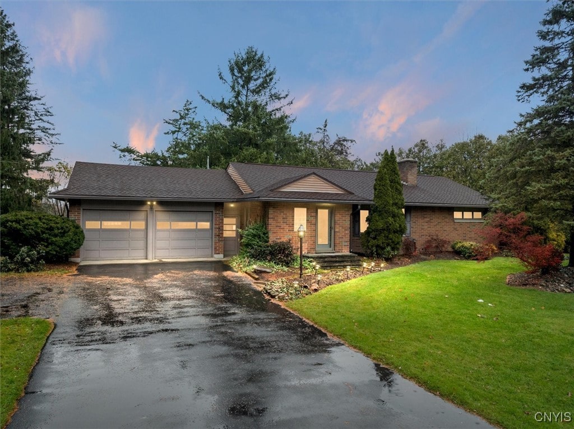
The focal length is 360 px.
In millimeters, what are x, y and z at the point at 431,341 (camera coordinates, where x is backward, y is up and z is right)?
(-5863, -2096, 2392)

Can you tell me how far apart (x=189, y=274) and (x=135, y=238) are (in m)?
4.70

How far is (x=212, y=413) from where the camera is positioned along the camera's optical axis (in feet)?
12.1

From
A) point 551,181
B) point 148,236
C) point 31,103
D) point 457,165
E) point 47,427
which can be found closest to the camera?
point 47,427

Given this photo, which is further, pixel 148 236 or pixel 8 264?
pixel 148 236

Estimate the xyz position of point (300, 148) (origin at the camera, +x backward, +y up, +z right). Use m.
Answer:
(-37.34, 6.92, 1.44)

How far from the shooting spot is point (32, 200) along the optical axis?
22.1 m

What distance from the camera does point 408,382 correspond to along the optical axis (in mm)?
4504

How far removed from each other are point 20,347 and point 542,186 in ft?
40.2

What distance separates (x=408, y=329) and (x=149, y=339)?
4564 millimetres

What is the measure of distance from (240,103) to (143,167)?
18344mm

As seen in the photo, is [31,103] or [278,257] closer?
[278,257]

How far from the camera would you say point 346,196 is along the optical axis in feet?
52.1

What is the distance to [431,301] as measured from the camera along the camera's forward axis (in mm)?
8227

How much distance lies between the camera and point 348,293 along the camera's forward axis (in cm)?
916

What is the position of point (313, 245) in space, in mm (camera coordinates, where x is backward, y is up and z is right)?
(-15438, -1352, 1157)

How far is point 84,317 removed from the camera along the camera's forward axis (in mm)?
7242

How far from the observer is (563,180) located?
966cm

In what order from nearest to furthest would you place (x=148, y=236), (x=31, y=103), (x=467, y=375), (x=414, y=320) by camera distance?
(x=467, y=375)
(x=414, y=320)
(x=148, y=236)
(x=31, y=103)

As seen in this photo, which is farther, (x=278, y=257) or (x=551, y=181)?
(x=278, y=257)

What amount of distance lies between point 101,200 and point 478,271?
14.9 m

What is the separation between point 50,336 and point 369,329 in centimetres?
558

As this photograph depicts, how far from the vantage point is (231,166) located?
65.3 feet
